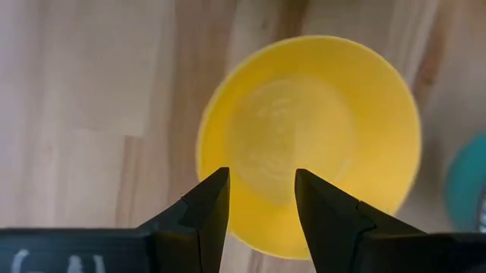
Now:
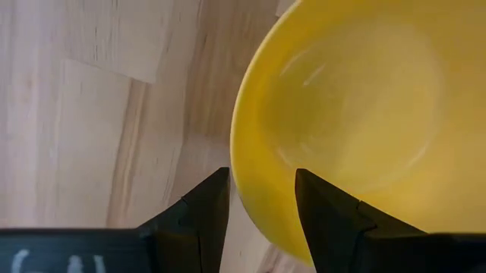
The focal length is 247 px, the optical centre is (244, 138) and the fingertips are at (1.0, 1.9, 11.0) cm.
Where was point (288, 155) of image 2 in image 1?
[250, 176]
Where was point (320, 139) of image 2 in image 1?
[271, 162]
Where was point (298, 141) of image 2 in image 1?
[255, 166]
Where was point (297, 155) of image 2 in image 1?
[257, 175]
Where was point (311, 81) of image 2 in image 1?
[263, 113]
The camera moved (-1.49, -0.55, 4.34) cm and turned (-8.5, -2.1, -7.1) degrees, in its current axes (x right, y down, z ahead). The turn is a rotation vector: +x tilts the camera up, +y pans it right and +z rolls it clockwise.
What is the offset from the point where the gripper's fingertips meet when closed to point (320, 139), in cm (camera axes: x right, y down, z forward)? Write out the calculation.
In image 1: (271, 162)
Lens distortion: small
Corrected for the turn = (271, 162) rotated by (8.5, 2.1, 7.1) degrees = (279, 129)
Shift in x = 279 − 320 = -41 px
Pixels from centre = 279 − 244 = 35 px
Depth = (focal length × move right − pixels from centre × move ahead) ÷ shift = (247 × (-1.49) − 35 × 4.34) ÷ (-41) = (-368.03 − 151.9) ÷ (-41) = -519.93 ÷ (-41) = 12.7 cm
Right of the camera = (x − centre x) × depth ÷ focal length = (320 − 244) × 12.7 ÷ 247 = 3.9 cm
Down from the camera = (y − centre y) × depth ÷ focal length = (139 − 138) × 12.7 ÷ 247 = 0.1 cm
Offset = (right, down, depth) − fingertips = (3.9, 0.1, 12.7) − (1.0, 1.9, 11.0) = (2.9, -1.8, 1.7) cm
Between the fingers? no
